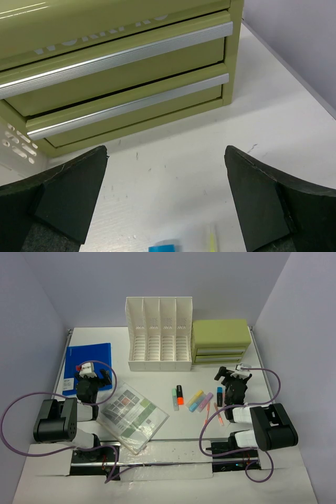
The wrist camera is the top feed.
distance, fingertips to the green drawer box at pixel (116, 68) = 114 mm
